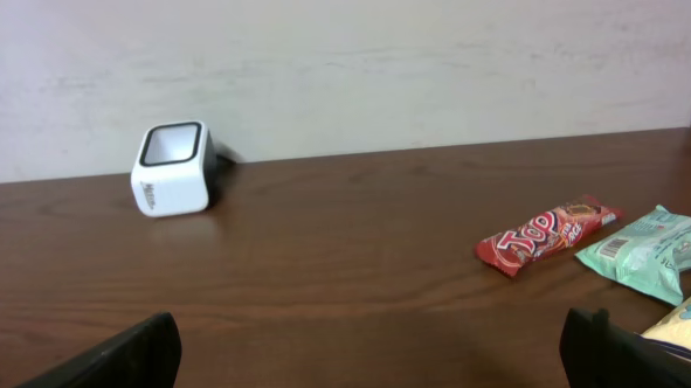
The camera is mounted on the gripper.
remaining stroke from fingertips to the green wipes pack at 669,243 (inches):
8
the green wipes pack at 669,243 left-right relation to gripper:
right
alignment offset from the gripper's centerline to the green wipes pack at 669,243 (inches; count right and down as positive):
10, 4
